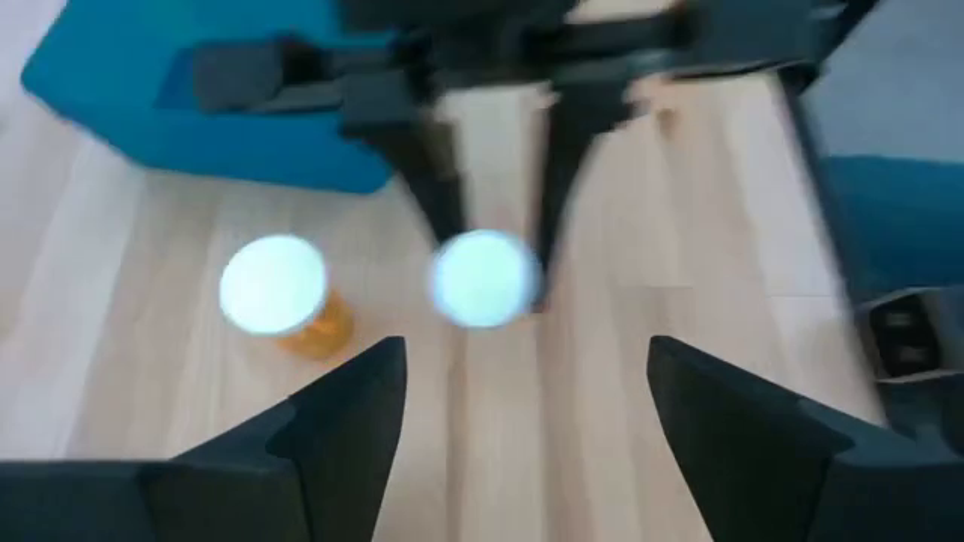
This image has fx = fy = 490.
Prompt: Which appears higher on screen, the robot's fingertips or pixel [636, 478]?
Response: the robot's fingertips

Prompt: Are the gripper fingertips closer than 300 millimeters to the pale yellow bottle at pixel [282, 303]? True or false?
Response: true

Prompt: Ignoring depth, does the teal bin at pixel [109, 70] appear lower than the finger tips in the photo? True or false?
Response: false

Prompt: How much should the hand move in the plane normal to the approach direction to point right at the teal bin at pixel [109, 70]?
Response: left 23 centimeters, then up 7 centimeters

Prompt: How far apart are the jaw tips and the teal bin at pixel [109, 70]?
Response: roughly 32 centimeters

